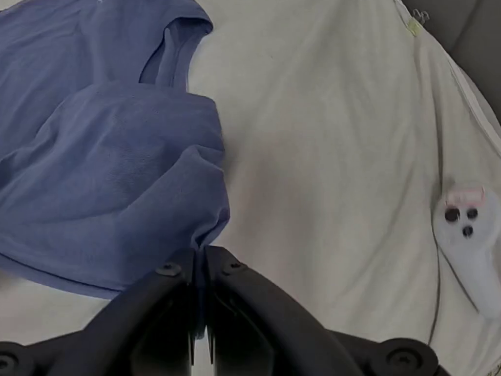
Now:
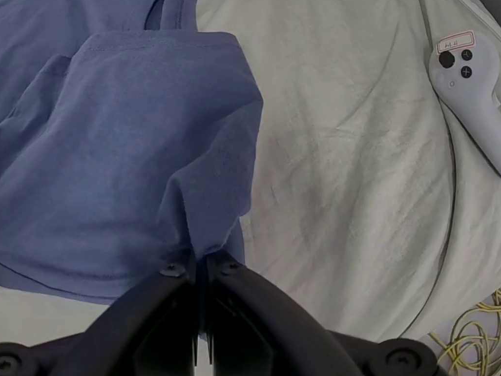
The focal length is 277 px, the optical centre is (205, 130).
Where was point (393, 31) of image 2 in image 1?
[405, 176]
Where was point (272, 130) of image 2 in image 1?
hidden
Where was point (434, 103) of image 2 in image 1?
[430, 258]
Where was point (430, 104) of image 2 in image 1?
[426, 260]
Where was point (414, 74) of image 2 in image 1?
[417, 229]
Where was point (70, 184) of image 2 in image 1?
hidden
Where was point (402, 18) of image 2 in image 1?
[416, 154]
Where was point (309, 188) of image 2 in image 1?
hidden
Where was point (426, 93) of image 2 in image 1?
[424, 248]
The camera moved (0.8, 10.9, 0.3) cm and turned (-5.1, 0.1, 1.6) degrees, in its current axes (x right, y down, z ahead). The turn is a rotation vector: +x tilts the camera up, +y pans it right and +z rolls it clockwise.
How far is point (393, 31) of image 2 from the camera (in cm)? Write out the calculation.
Same point in image 1: (405, 176)
Lens distortion: too large to triangulate
Depth by eye ≈ 20.8 cm
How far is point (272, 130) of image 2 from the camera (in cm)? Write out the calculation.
Same point in image 1: hidden, so can't triangulate
Depth by eye ≈ 16.7 cm
